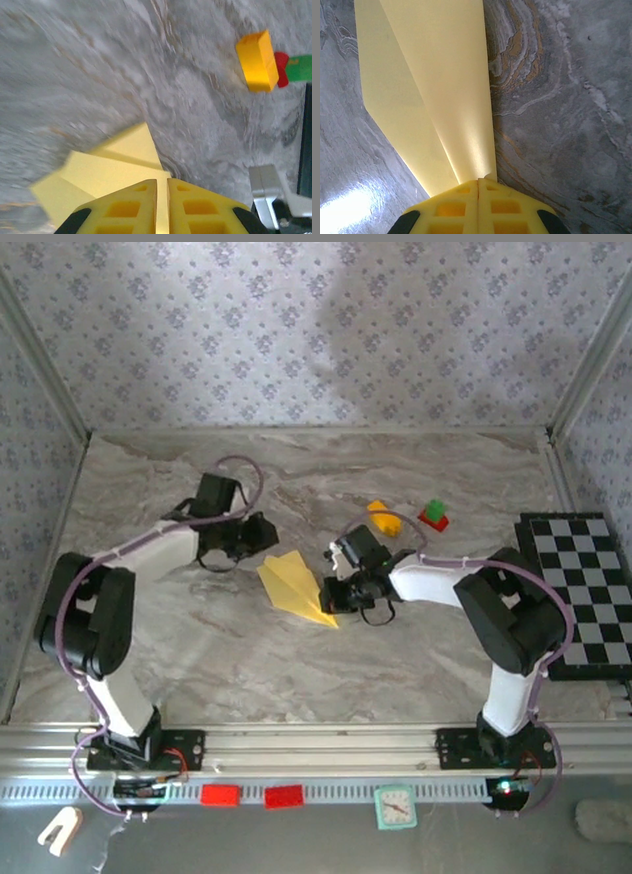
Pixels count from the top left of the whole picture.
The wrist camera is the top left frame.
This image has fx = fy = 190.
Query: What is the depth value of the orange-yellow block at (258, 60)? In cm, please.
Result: ~25.1 cm
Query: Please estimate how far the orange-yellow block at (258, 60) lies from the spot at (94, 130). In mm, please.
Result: ~225 mm
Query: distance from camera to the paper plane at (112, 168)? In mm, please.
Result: ~150 mm
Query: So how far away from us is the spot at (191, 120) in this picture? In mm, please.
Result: ~217 mm
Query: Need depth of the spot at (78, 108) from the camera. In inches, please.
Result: ~5.5 in
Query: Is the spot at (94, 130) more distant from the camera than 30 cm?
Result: no
